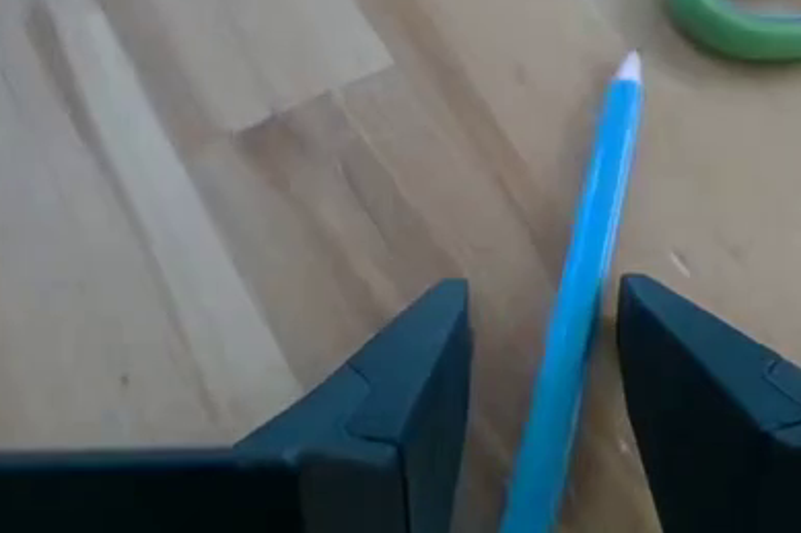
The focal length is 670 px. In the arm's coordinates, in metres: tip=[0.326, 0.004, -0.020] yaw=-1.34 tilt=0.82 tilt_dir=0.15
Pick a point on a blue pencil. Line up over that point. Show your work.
Blue pencil: at (594, 208)
Spot straight below the gripper: (542, 302)
Gap right in the picture ≈ 0.009 m
Gap up in the picture ≈ 0.014 m
Picture right, in the arm's axes = (cos(yaw), sin(yaw)) = (cos(-1.34), sin(-1.34)) = (0.229, -0.973)
Picture up, in the arm's axes = (-sin(yaw), cos(yaw)) = (0.973, 0.229)
Move = gap right × picture right + gap up × picture up = 0.009 × (0.229, -0.973) + 0.014 × (0.973, 0.229) = (0.016, -0.006) m
Target = tip + move = (0.326, 0.004) + (0.016, -0.006) = (0.342, -0.002) m
Distance to move = √(0.016² + (-0.006)²) = 0.017 m
Lined up already (within 0.02 m)? 0.017 < 0.02, so yes
